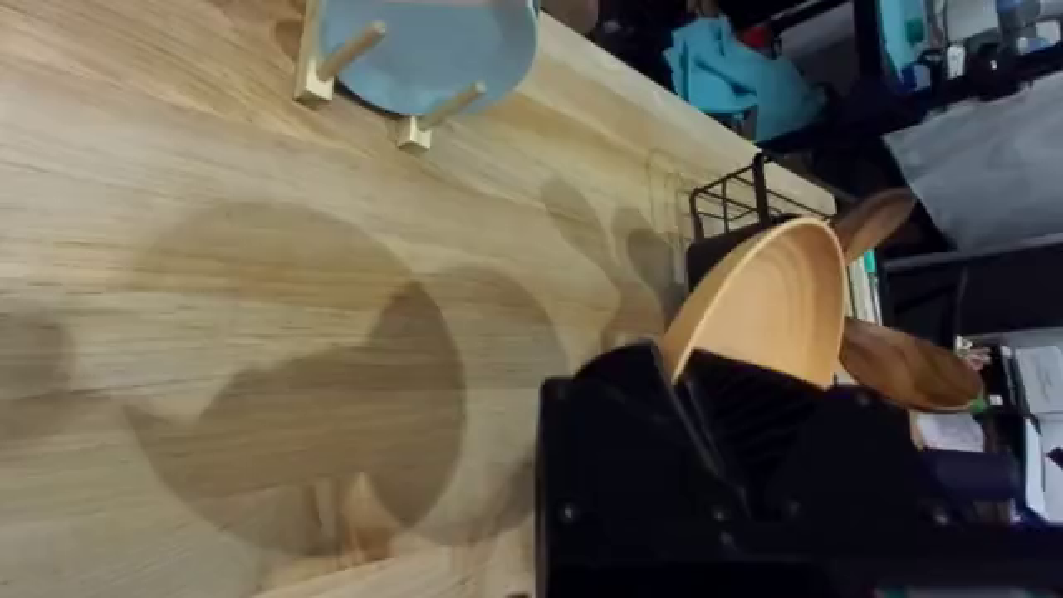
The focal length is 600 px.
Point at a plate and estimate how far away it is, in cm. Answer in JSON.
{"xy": [459, 42], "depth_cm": 32.0}
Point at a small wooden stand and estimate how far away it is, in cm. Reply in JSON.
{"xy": [416, 125], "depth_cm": 37.1}
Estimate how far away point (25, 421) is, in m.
0.230
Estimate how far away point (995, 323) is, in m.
2.038
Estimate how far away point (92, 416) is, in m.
0.245
